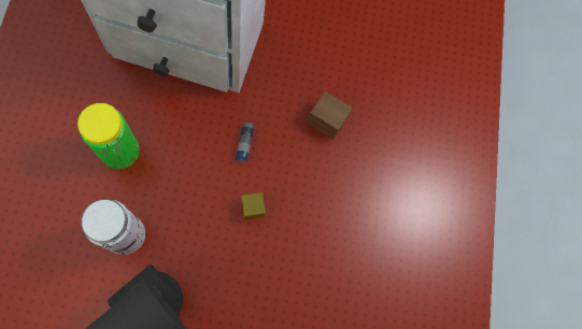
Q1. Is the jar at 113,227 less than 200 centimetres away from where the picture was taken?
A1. Yes

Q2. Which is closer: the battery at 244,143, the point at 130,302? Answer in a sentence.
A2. The nearer to the camera, of the battery at 244,143 and the point at 130,302, is the point at 130,302.

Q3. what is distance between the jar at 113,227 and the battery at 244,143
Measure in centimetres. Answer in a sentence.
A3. The jar at 113,227 and the battery at 244,143 are 27.9 centimetres apart.

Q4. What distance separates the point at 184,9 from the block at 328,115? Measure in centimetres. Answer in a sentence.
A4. The point at 184,9 and the block at 328,115 sit about 31.2 centimetres from each other.

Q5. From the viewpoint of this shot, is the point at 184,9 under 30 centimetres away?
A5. No

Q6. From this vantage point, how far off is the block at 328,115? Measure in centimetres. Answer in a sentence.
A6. The image puts the block at 328,115 at a depth of 87.9 centimetres.

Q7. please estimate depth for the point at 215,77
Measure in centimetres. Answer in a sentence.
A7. The point at 215,77 has a depth from the camera of 86.8 centimetres.

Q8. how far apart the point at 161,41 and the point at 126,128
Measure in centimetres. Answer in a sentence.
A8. distance from the point at 161,41 to the point at 126,128 is roughly 14.9 centimetres

